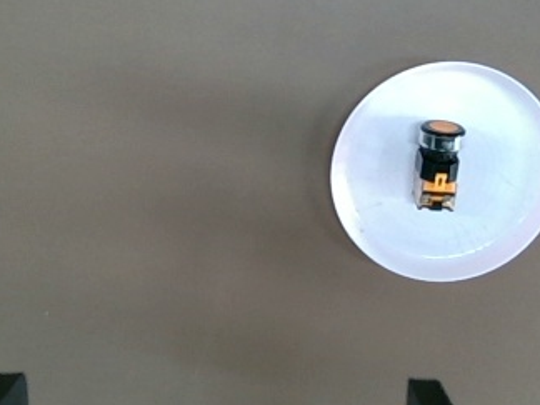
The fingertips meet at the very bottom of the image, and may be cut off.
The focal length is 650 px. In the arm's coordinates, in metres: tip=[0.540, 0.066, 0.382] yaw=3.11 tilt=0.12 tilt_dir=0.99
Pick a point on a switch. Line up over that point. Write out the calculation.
Switch: at (440, 162)
Where the gripper would land: (278, 129)
Offset right in the image ≈ 0.127 m
Offset up in the image ≈ -0.019 m
Image right, in the arm's axes = (cos(yaw), sin(yaw)) = (cos(3.11), sin(3.11)) = (-1.000, 0.032)
Image up, in the arm's axes = (-sin(yaw), cos(yaw)) = (-0.032, -1.000)
Move = offset right × image right + offset up × image up = 0.127 × (-1.000, 0.032) + (-0.019) × (-0.032, -1.000) = (-0.126, 0.023) m
Target = tip + move = (0.540, 0.066) + (-0.126, 0.023) = (0.414, 0.089) m
Length of the move = √((-0.126)² + 0.023²) = 0.128 m
Lined up to begin with (within 0.02 m)? 0.128 ≥ 0.02, so no
